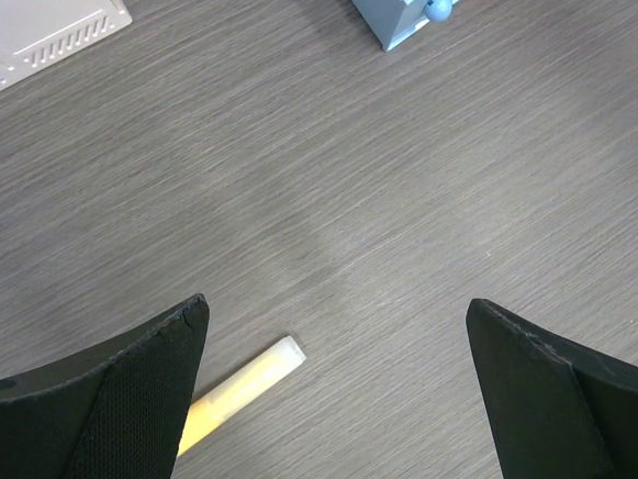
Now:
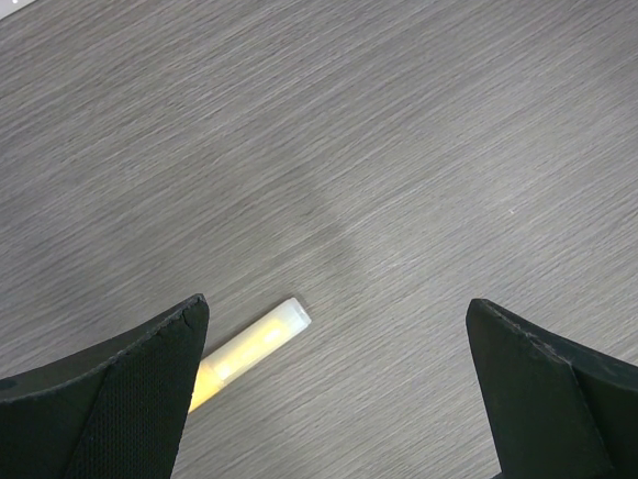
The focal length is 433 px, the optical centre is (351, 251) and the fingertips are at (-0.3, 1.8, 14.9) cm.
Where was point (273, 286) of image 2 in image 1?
[270, 325]
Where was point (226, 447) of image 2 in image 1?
out of view
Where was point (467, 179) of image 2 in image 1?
[448, 225]
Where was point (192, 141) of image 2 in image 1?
[196, 191]
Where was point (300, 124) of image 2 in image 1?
[296, 176]
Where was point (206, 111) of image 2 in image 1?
[209, 164]
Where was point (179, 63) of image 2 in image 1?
[185, 120]
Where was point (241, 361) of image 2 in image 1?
[239, 397]
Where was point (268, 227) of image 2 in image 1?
[266, 270]
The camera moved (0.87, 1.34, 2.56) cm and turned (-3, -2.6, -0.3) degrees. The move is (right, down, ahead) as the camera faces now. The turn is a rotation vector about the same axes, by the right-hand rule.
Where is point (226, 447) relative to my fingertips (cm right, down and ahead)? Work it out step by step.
Same point in image 1: out of view, so can't triangulate
Depth by eye ≈ 30.9 cm
Right of the camera = (x - centre x) × depth / focal length = (226 - 351) × 30.9 / 433 = -8.9 cm
Down from the camera = (y - centre y) × depth / focal length = (447 - 251) × 30.9 / 433 = 14.0 cm
Offset = (right, down, depth) - fingertips = (-8.9, 14.0, 30.9) - (-0.3, 1.8, 14.9) = (-8.6, 12.2, 16.0) cm
Between the fingers? no
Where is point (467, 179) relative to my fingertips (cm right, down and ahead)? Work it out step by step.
Same point in image 1: (448, 225)
Lens distortion: small
Without the rotation = (448, 225) rotated by (3, 2.6, 0.3) degrees = (470, 202)
Disparity in y = 202 - 179 = 23 px
Pixels from centre = 202 - 251 = -49 px
Depth = (focal length × move down - pixels from centre × move ahead) / disparity = (433 × 1.34 - (-49) × 2.56) / 23 = (580.22 - (-125.44)) / 23 = 705.66 / 23 = 30.7 cm
Right of the camera = (x - centre x) × depth / focal length = (467 - 351) × 30.7 / 433 = 8.2 cm
Down from the camera = (y - centre y) × depth / focal length = (179 - 251) × 30.7 / 433 = -5.1 cm
Offset = (right, down, depth) - fingertips = (8.2, -5.1, 30.7) - (-0.3, 1.8, 14.9) = (8.5, -6.9, 15.8) cm
Between the fingers? no
